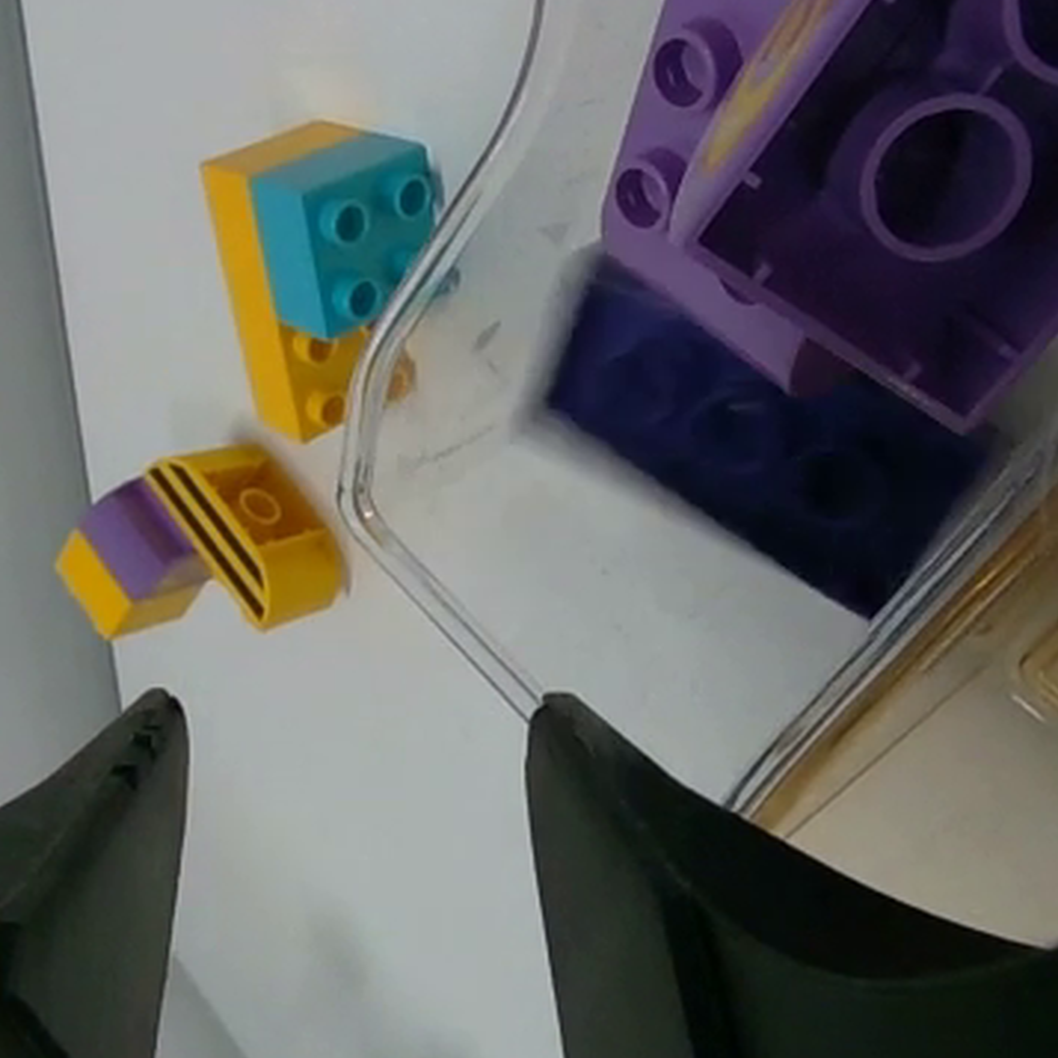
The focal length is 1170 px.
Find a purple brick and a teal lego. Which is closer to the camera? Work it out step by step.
Purple brick: pixel (131, 529), depth: about 34.4 cm
Teal lego: pixel (348, 214), depth: about 22.6 cm
Compare the depths: 22.6 < 34.4
Closer: teal lego
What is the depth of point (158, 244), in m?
0.355
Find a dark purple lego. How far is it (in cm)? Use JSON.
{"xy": [1015, 60], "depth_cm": 9.2}
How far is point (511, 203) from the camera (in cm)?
22.0
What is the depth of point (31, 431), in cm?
56.8
